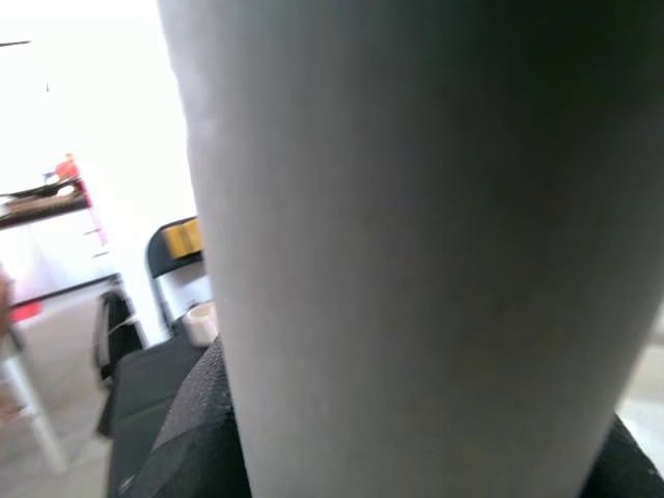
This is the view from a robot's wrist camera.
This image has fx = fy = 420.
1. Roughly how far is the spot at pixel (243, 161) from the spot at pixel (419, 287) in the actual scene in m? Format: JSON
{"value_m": 0.034}
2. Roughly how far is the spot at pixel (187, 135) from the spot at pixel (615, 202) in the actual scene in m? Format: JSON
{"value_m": 0.069}
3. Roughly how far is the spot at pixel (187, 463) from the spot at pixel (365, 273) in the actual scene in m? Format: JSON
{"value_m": 0.052}
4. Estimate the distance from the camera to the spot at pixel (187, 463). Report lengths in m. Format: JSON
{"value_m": 0.081}
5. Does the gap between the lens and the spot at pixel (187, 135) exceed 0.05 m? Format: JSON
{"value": true}
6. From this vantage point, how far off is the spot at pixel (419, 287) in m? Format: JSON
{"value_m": 0.066}
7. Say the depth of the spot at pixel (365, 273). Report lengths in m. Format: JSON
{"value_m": 0.066}
